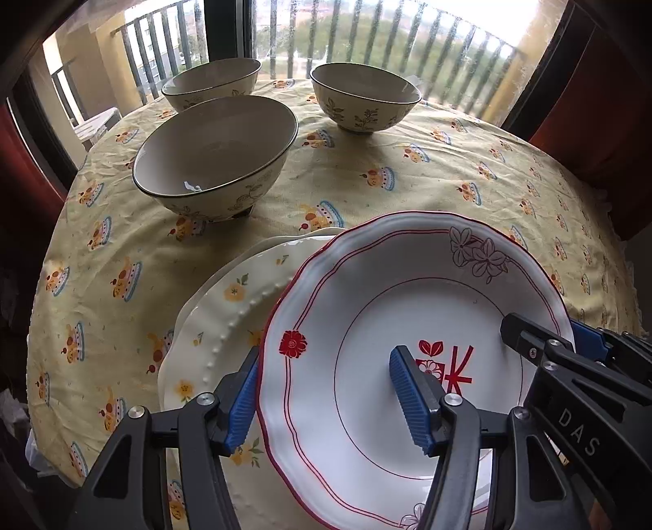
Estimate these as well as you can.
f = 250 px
1. Locate the red-rimmed plate and estimate the distance from the camera (millimeters).
407,325, 131 mm
2. Which of the spot at pixel 124,260 or the spot at pixel 501,192 is the shorter distance from the camera?
the spot at pixel 124,260
